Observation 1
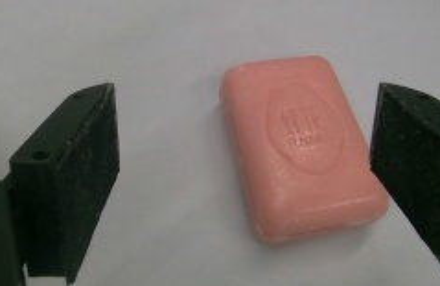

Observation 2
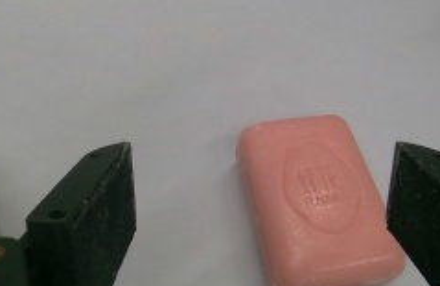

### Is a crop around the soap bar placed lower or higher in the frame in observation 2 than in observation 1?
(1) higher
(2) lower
2

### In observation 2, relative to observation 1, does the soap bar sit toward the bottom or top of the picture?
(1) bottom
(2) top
1

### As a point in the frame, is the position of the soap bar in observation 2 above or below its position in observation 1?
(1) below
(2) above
1

